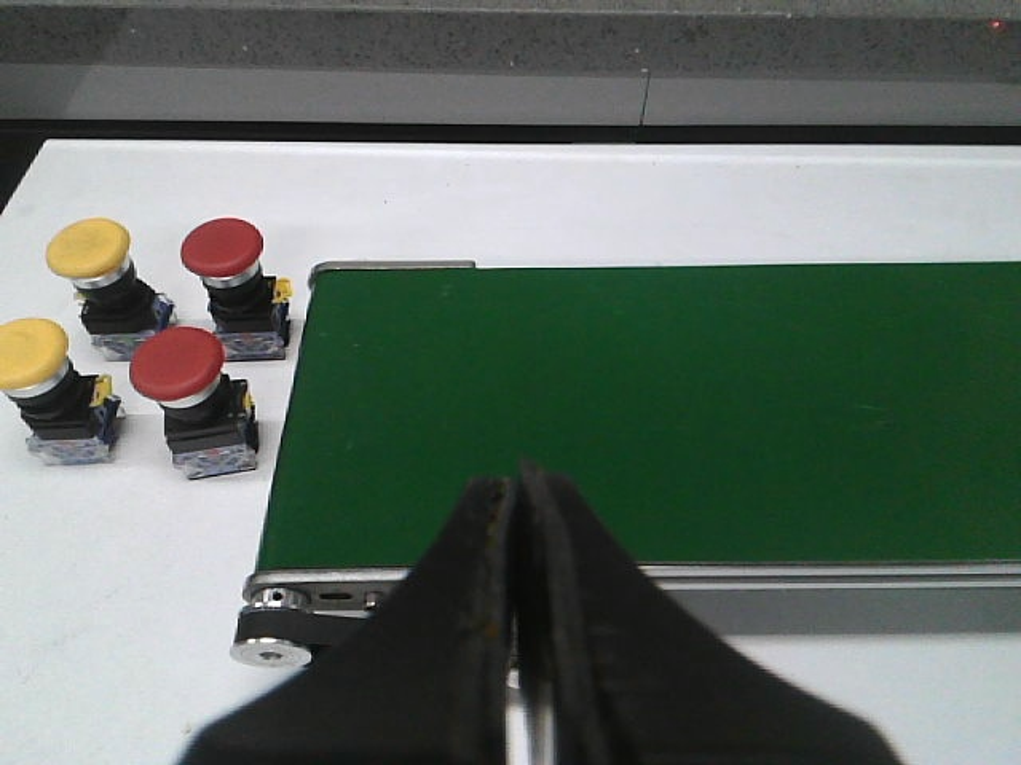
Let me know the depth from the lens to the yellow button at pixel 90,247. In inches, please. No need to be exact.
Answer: 15
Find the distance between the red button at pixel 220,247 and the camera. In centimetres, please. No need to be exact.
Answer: 37
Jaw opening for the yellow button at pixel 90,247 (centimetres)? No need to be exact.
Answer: 4
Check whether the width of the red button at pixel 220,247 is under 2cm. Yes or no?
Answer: no
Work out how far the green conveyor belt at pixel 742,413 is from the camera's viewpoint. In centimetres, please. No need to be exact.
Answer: 32
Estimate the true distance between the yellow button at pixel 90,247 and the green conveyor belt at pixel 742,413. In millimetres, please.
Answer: 306
